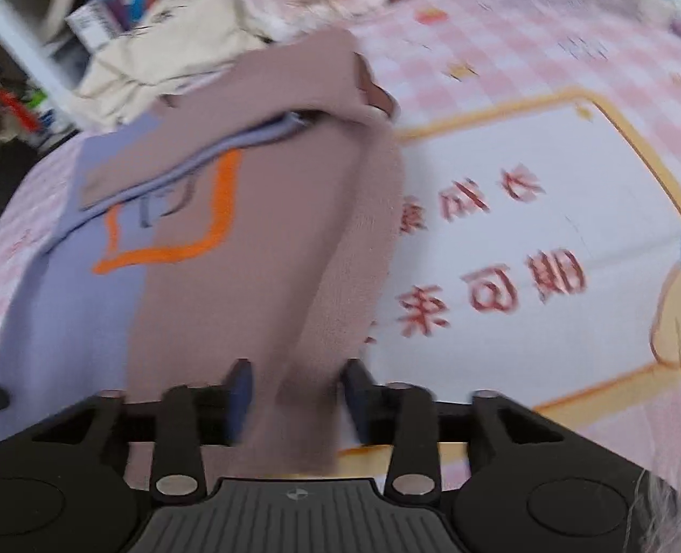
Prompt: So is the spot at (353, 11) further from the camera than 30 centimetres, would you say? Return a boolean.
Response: True

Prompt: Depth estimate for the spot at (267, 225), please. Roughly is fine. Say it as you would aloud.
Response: Twenty-six centimetres.

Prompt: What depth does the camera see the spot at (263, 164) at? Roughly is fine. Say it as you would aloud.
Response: Twenty-nine centimetres.

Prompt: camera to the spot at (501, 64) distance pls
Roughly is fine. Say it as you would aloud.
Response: Twenty-nine centimetres.

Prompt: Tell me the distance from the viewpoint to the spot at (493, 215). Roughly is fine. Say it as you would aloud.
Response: Twenty-two centimetres.

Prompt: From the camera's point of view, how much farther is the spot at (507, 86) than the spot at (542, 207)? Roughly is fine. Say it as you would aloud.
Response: Seven centimetres.

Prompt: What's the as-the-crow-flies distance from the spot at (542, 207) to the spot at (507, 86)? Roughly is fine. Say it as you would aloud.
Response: Thirteen centimetres.

